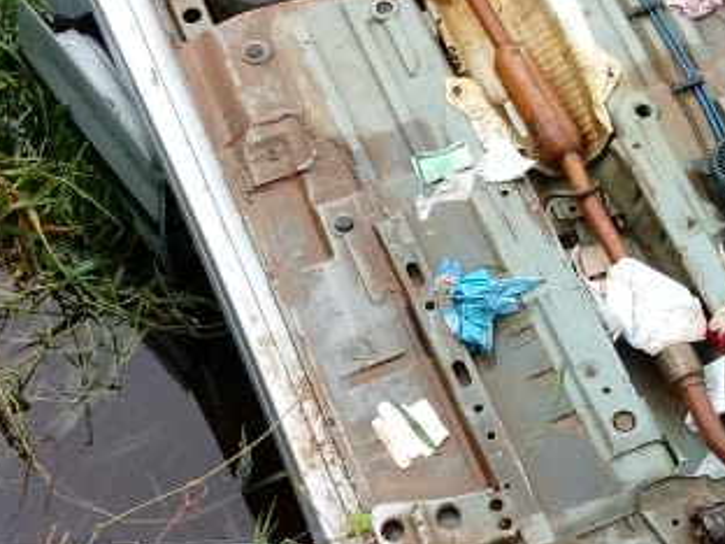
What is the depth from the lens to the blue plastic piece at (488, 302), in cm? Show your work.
Edges: (436, 284), (542, 284)
Actual span across the view ≈ 17.2 cm
Span in the image = 542 - 436 = 106 px
Focal length ≈ 1750 px
Depth = focal length · actual span / span in the image = 1750 · 17.2 / 106 = 284.0 cm
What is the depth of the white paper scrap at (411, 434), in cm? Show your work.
Edges: (384, 401), (419, 460)
Actual span across the view ≈ 10.8 cm
Span in the image = √((419 - 384)² + (460 - 401)²) = 69 px
Depth = focal length · actual span / span in the image = 1750 · 10.8 / 69 = 273.9 cm
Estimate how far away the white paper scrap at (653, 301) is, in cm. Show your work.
Edges: (601, 283), (704, 342)
Actual span across the view ≈ 19.1 cm
Span in the image = √((704 - 601)² + (342 - 283)²) = 119 px
Depth = focal length · actual span / span in the image = 1750 · 19.1 / 119 = 280.9 cm
